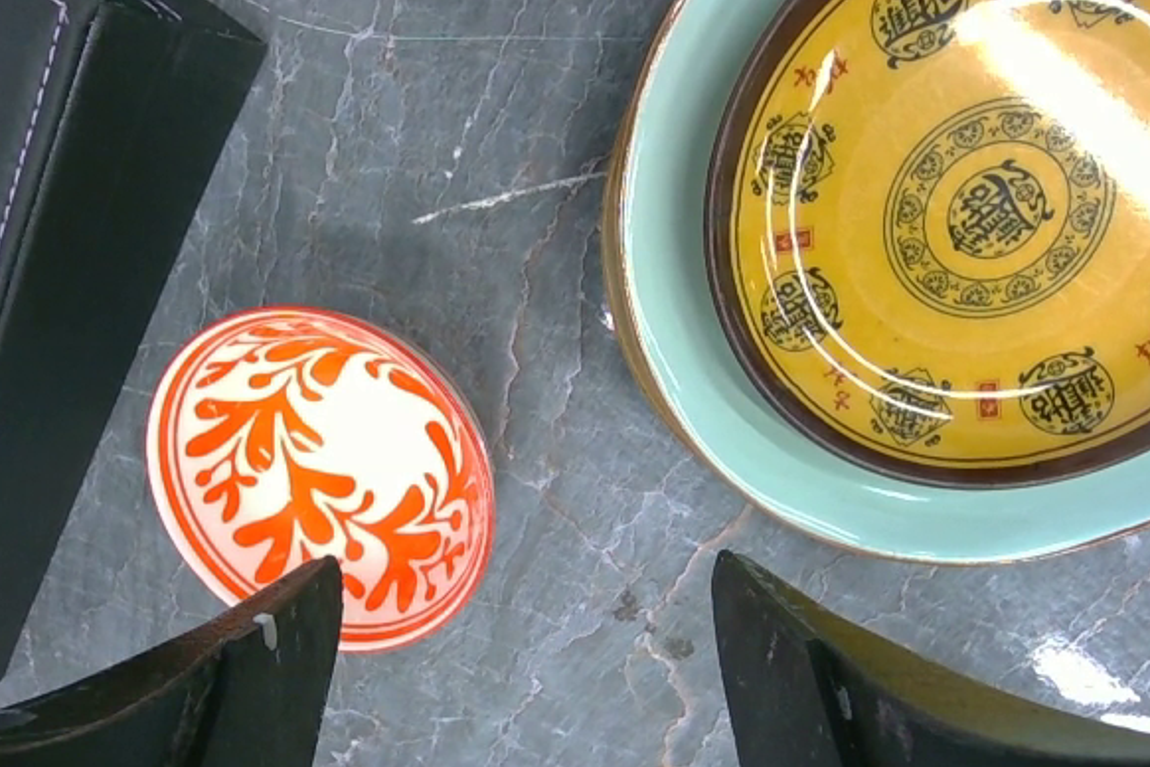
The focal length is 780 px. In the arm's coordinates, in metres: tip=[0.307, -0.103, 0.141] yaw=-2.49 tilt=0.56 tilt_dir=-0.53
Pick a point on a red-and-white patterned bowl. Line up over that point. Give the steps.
Red-and-white patterned bowl: at (307, 437)
Going straight down, the gripper lands at: (618, 397)
Gap right in the picture ≈ -0.111 m
Gap up in the picture ≈ -0.016 m
Picture right, in the arm's axes = (cos(yaw), sin(yaw)) = (cos(-2.49), sin(-2.49)) = (-0.795, -0.606)
Picture up, in the arm's axes = (-sin(yaw), cos(yaw)) = (0.606, -0.795)
Move = gap right · picture right + gap up · picture up = -0.111 · (-0.795, -0.606) + (-0.016) · (0.606, -0.795) = (0.079, 0.080) m
New position = tip + move = (0.307, -0.103) + (0.079, 0.080) = (0.386, -0.023) m
Distance to move = √(0.079² + 0.080²) = 0.112 m
Already lined up (within 0.02 m)? 0.112 ≥ 0.02, so no
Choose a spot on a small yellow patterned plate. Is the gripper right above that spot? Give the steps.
Small yellow patterned plate: at (929, 226)
Going straight down, the gripper lands at: (618, 397)
Gap right in the picture ≈ 0.085 m
Gap up in the picture ≈ 0.059 m
Picture right, in the arm's axes = (cos(yaw), sin(yaw)) = (cos(-2.49), sin(-2.49)) = (-0.795, -0.606)
Picture up, in the arm's axes = (-sin(yaw), cos(yaw)) = (0.606, -0.795)
Move = gap right · picture right + gap up · picture up = 0.085 · (-0.795, -0.606) + 0.059 · (0.606, -0.795) = (-0.032, -0.098) m
New position = tip + move = (0.307, -0.103) + (-0.032, -0.098) = (0.275, -0.201) m
Distance to move = √((-0.032)² + (-0.098)²) = 0.103 m
Lined up (within 0.02 m)? 0.103 ≥ 0.02, so no
